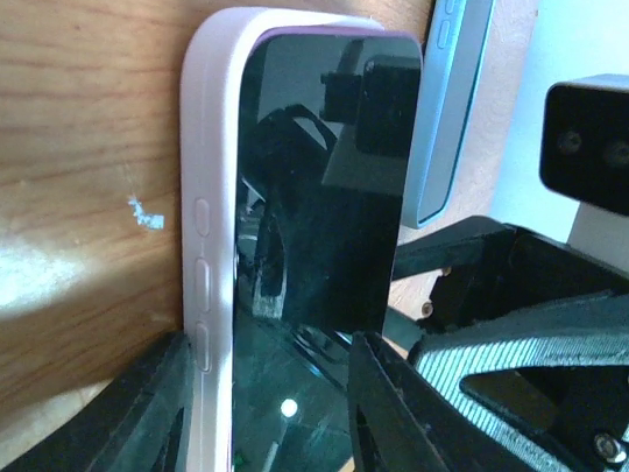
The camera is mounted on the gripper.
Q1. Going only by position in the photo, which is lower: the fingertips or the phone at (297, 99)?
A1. The fingertips.

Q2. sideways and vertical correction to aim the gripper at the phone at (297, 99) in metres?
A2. 0.005 m to the right / 0.051 m up.

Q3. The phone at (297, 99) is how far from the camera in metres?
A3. 0.086 m.

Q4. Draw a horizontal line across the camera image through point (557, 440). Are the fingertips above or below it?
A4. Above.

